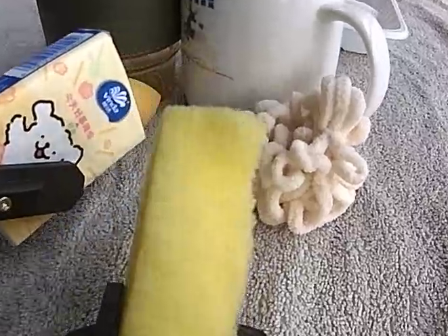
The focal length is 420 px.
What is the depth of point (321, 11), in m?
0.166
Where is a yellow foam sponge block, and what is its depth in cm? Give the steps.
Location: (193, 234)
Edge pixels: (134, 237), (250, 257)
Apparent size = sqrt((250 - 134)**2 + (257 - 237)**2) = 118 px
Actual size ~ 2.5 cm
Depth = focal length * actual size / apparent size = 420 * 2.5 / 118 = 8.9 cm
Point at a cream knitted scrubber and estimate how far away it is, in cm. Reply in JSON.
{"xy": [310, 176], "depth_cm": 15.7}
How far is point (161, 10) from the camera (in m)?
0.203
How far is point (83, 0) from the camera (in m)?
0.191
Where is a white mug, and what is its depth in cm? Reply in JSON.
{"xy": [261, 30], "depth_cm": 17.3}
